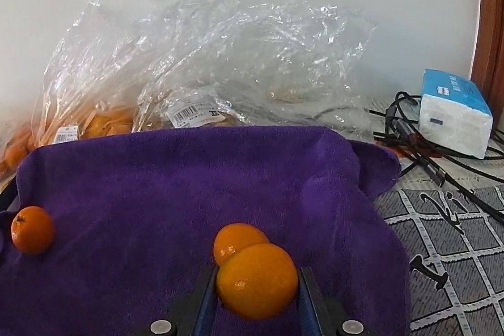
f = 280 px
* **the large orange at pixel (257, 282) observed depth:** 10.1 cm
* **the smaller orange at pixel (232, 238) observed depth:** 15.1 cm
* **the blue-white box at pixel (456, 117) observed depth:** 22.7 cm
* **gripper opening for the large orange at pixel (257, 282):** 3.2 cm
